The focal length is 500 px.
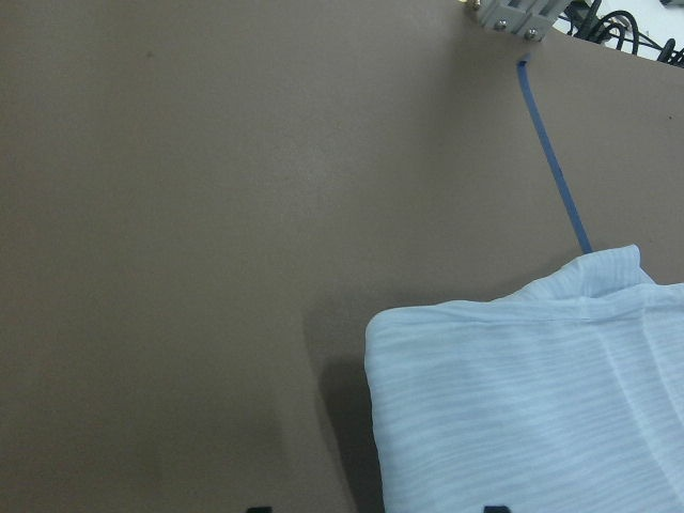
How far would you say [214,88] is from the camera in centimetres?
27.4

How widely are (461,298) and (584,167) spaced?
0.181 meters

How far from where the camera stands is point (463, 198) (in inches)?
12.26

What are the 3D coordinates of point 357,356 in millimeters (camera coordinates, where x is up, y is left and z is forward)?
(-46, -7, 237)

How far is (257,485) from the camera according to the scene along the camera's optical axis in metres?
0.195

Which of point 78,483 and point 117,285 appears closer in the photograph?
point 78,483

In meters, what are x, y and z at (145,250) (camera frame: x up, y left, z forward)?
(0.004, 0.087, 0.220)

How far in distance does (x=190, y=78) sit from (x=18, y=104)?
84 mm

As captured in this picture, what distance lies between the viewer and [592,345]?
0.279 m

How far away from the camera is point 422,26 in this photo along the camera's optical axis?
37.6 centimetres

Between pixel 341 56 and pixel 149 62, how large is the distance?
0.123 m

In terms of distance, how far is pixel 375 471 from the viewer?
21.6 cm

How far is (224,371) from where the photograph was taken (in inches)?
8.26

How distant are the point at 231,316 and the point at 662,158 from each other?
0.406m

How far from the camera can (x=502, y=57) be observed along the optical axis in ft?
1.312

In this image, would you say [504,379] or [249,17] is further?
[249,17]

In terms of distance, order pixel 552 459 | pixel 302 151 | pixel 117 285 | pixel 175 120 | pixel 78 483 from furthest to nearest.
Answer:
pixel 302 151 → pixel 175 120 → pixel 552 459 → pixel 117 285 → pixel 78 483

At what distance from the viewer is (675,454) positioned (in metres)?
0.281

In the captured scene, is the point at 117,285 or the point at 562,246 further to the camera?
the point at 562,246

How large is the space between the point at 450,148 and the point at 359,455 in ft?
0.668

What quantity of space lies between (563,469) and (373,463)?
9.3cm

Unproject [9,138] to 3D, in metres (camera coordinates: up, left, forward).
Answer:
(0.053, 0.147, 0.218)

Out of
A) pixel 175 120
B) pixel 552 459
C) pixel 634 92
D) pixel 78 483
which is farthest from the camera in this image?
pixel 634 92
